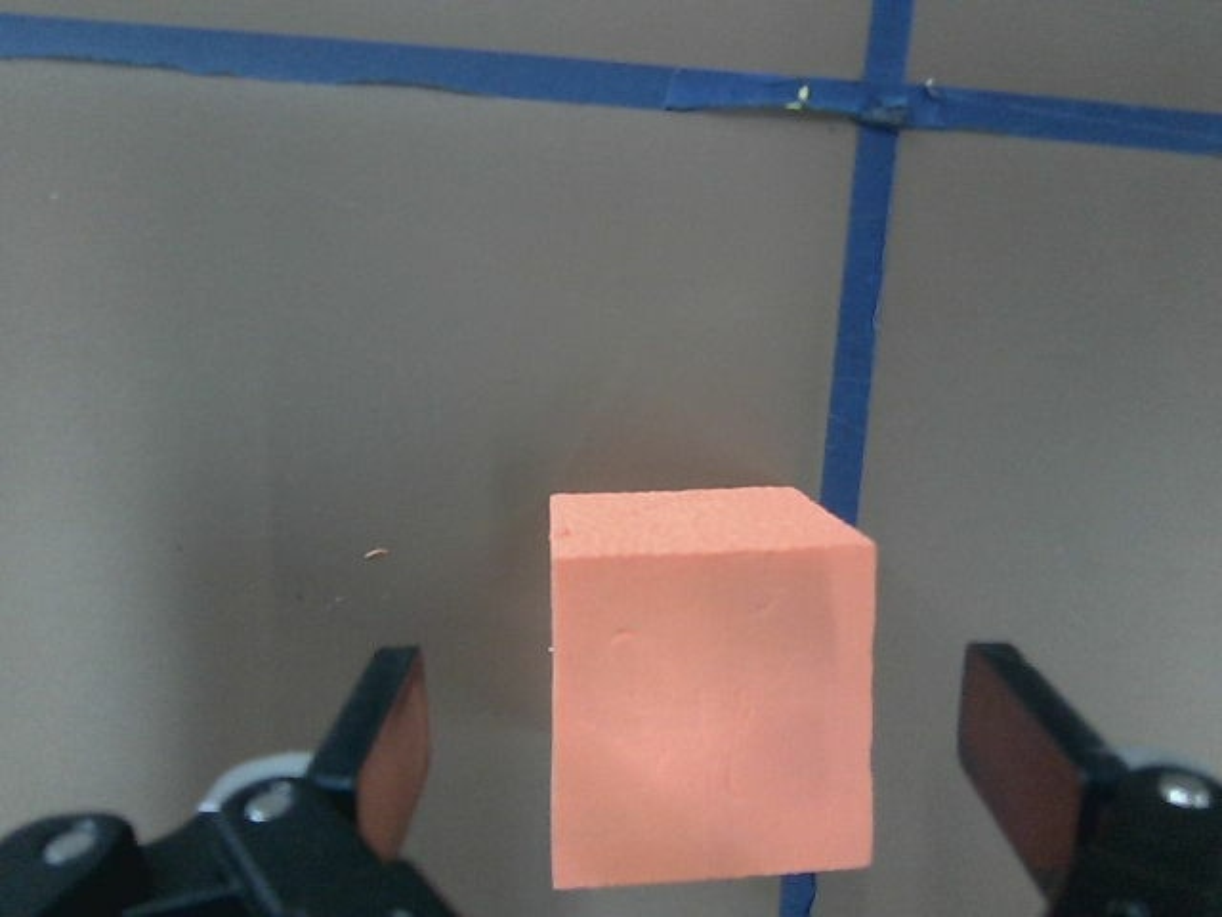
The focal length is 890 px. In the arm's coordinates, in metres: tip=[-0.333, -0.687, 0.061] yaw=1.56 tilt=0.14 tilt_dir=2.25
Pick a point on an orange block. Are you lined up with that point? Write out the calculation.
Orange block: at (711, 690)
Where the gripper would land: (690, 672)
Offset right in the picture ~ 0.004 m
Offset up in the picture ~ -0.004 m
Picture right, in the arm's axes = (cos(yaw), sin(yaw)) = (cos(1.56), sin(1.56)) = (0.011, 1.000)
Picture up, in the arm's axes = (-sin(yaw), cos(yaw)) = (-1.000, 0.011)
Move = offset right * picture right + offset up * picture up = 0.004 * (0.011, 1.000) + (-0.004) * (-1.000, 0.011) = (0.004, 0.004) m
New position = tip + move = (-0.333, -0.687) + (0.004, 0.004) = (-0.329, -0.683) m
Length of the move = sqrt(0.004**2 + 0.004**2) = 0.006 m
Lined up (within 0.02 m)? 0.006 < 0.02, so yes
